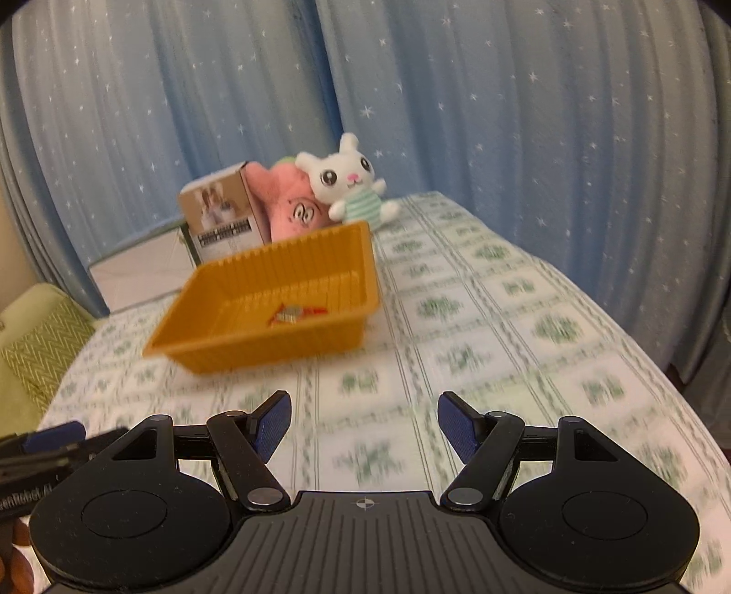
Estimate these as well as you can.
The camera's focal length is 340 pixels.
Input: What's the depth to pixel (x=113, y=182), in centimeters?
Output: 84.7 centimeters
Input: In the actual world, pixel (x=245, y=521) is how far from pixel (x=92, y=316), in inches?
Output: 65.5 inches
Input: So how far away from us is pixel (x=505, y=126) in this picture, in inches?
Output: 26.5 inches
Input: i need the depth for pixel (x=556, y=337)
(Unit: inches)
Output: 11.6 inches
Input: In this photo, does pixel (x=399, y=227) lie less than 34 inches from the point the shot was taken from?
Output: yes
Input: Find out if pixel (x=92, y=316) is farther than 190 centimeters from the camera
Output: no
